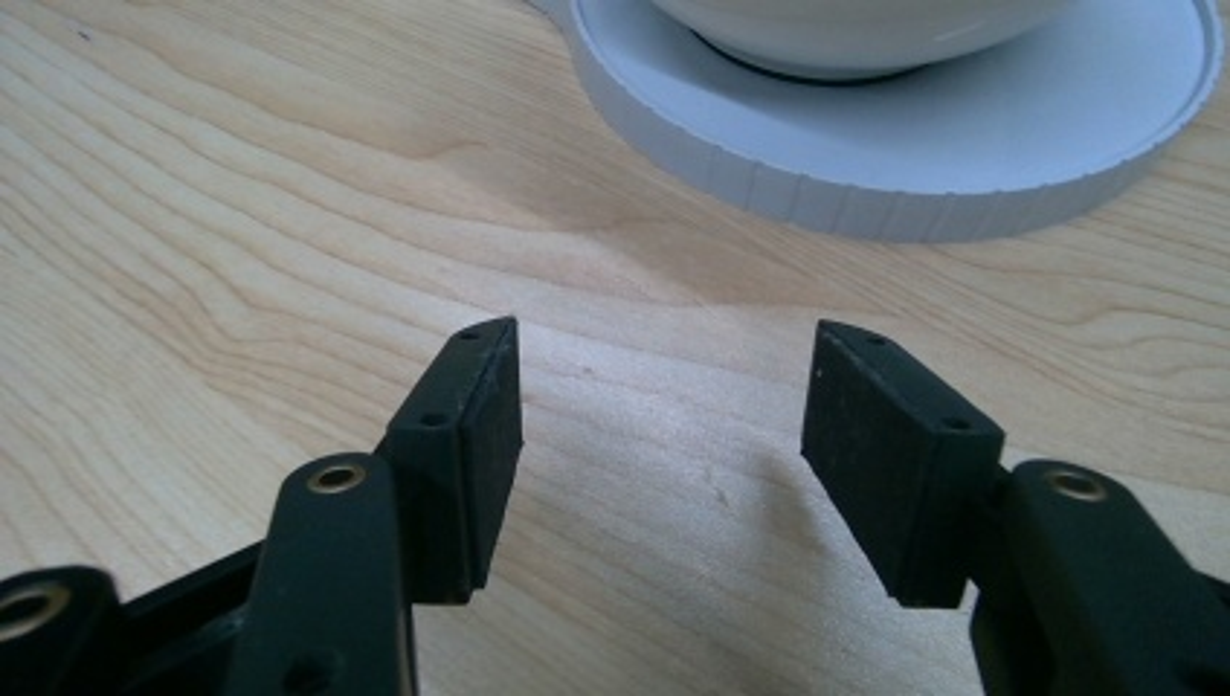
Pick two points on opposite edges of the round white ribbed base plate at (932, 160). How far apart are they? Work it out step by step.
Actual size ~ 13.1 cm
Edges: (607, 121), (1187, 121)
Size in the image = 1187 - 607 = 580 px
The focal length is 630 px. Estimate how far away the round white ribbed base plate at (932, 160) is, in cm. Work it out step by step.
Depth = focal length * actual size / size in the image = 630 * 13.1 / 580 = 14.2 cm
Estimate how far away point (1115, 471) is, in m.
0.113
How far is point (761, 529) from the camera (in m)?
0.110
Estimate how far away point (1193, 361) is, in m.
0.124
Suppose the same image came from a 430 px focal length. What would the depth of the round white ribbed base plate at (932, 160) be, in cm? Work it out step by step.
Depth = focal length * actual size / size in the image = 430 * 13.1 / 580 = 9.7 cm
